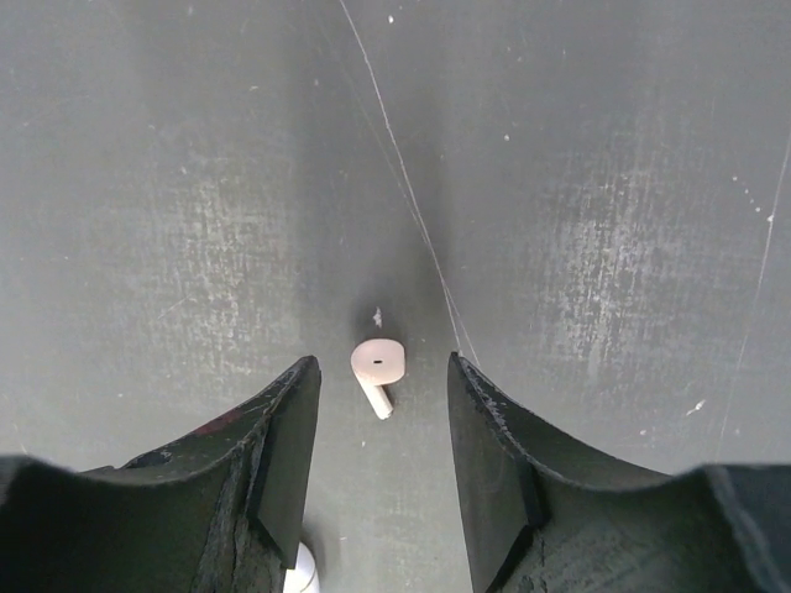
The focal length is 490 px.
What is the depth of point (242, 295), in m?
0.17
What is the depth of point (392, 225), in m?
0.15
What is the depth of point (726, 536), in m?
0.03
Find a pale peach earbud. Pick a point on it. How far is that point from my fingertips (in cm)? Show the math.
Where the fingertips would meet: at (383, 366), depth ≈ 14.9 cm
Pale peach earbud: at (377, 358), depth ≈ 15.7 cm
Ahead = object depth - fingertip depth = 15.7 - 14.9 = 0.8 cm
Right of the fingertips ≈ -0.2 cm
Down from the fingertips ≈ -0.1 cm
Total distance = sqrt(ahead^2 + right^2 + down^2) = sqrt(0.8^2 + (-0.2)^2 + (-0.1)^2) = 0.8 cm
